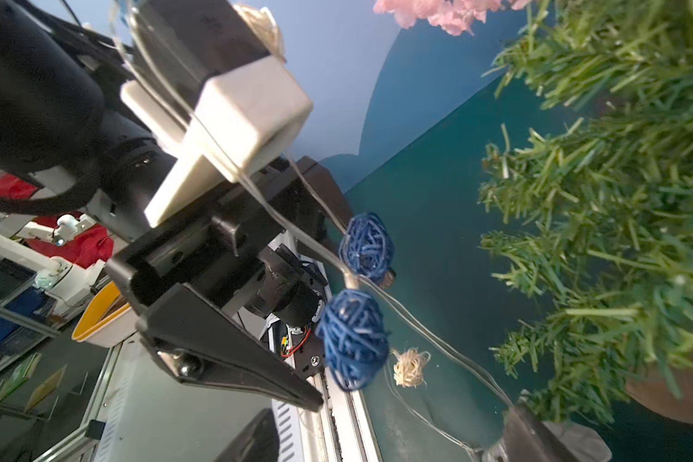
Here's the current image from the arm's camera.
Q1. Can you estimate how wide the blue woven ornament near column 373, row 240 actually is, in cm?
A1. 2.6

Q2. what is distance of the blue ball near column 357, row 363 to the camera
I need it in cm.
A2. 11.8

